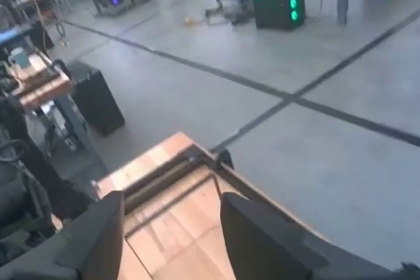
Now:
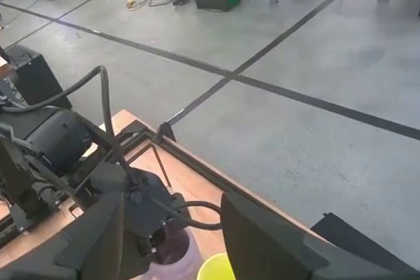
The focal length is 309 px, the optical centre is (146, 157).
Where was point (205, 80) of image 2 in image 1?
[261, 102]
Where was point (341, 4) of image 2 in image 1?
out of view
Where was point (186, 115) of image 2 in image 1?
[240, 138]
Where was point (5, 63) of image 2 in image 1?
[66, 79]
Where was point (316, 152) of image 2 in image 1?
[388, 188]
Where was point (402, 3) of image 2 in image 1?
out of view
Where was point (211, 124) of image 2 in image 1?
[267, 148]
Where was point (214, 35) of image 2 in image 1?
[274, 56]
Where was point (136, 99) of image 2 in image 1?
[189, 118]
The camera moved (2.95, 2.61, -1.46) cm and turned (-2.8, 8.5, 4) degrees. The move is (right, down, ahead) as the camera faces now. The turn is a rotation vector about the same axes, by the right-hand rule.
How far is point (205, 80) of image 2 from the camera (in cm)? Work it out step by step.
Match in image 1: (261, 102)
Lens distortion: small
Corrected for the turn = (261, 102) rotated by (2.8, -8.5, -4) degrees = (208, 83)
Disparity in x = 208 - 205 = 3 px, too small to triangulate
Estimated depth ≈ 270.7 cm
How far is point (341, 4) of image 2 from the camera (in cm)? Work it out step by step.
Match in image 1: out of view, so can't triangulate
Estimated depth ≈ 291.0 cm
